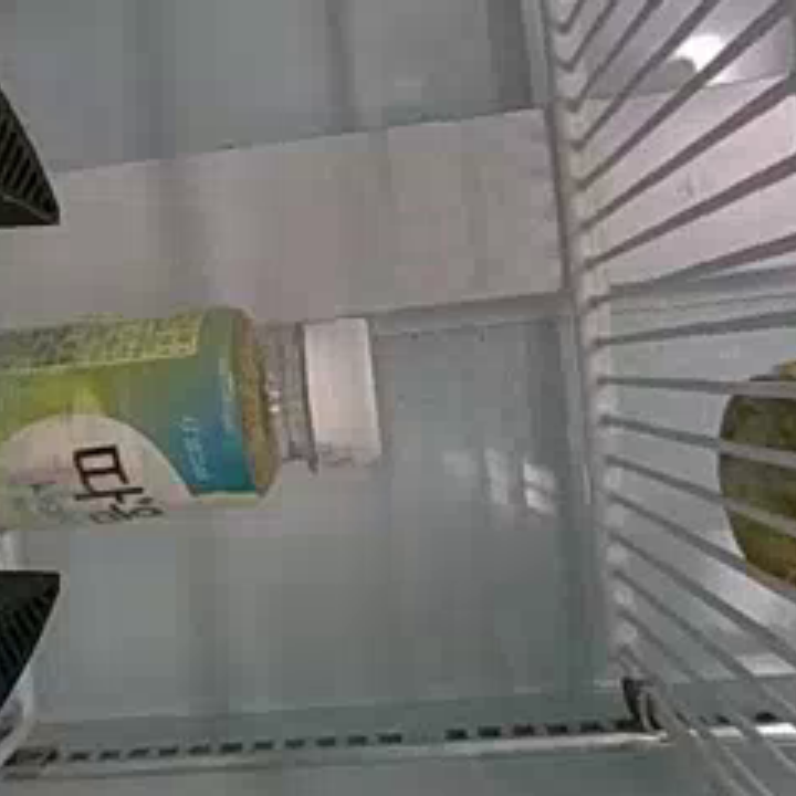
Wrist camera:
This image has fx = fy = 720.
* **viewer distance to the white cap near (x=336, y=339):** 18 centimetres
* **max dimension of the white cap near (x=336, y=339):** 4 centimetres
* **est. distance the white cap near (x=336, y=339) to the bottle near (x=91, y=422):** 6 centimetres
